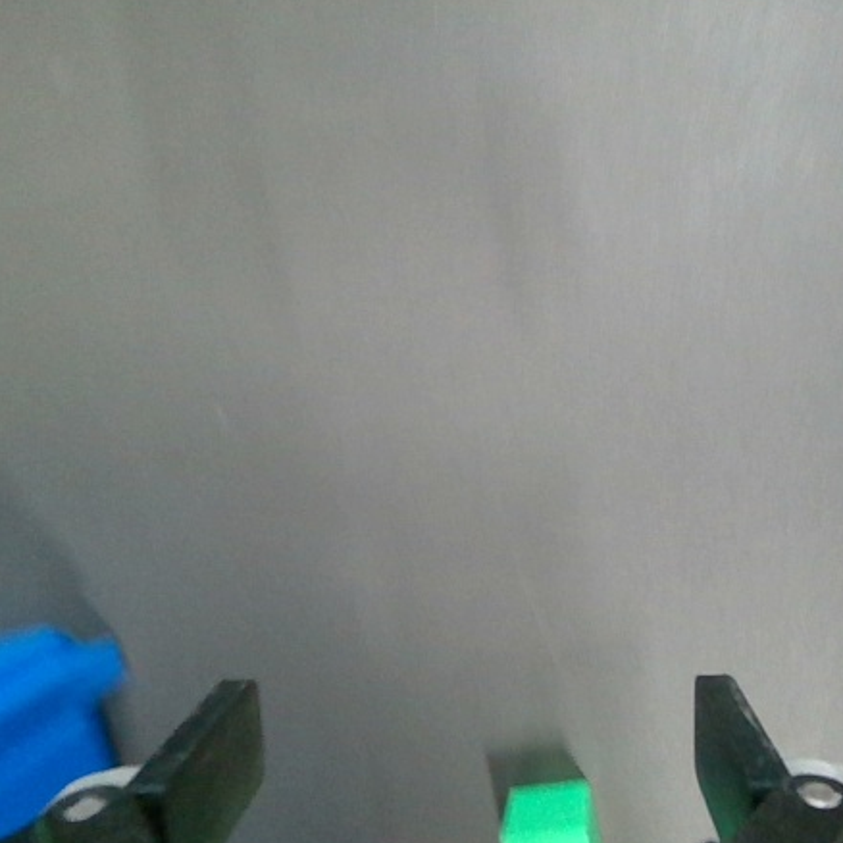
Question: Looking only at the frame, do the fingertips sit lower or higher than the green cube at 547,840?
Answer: higher

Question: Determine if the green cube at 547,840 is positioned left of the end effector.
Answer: no

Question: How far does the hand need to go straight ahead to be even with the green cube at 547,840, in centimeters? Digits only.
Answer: 11.7

